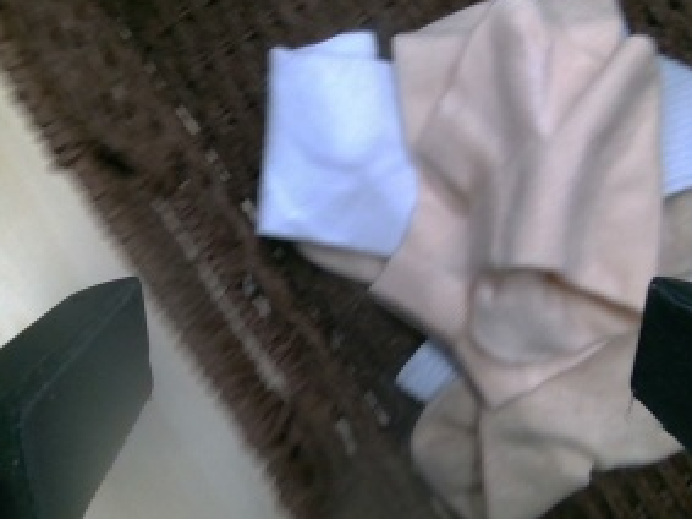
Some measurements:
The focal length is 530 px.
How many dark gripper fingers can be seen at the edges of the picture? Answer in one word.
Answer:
Two
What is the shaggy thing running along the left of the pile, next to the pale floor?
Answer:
It is the edge of a brown rug or mat.
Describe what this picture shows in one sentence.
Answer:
A slightly blurry view between two dark gripper fingers shows crumpled beige-pink and white fabric items, which look like socks, lying on a brown rug beside a pale floor.
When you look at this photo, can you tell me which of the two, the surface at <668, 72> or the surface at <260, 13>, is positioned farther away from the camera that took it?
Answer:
the surface at <260, 13>
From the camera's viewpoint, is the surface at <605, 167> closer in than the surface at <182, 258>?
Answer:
no
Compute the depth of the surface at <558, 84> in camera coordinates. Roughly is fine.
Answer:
19 cm
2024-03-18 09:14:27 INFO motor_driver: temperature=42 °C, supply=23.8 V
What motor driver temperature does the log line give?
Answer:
The log line gives a motor driver temperature of 42 °C.
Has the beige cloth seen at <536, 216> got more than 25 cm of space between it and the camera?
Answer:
no
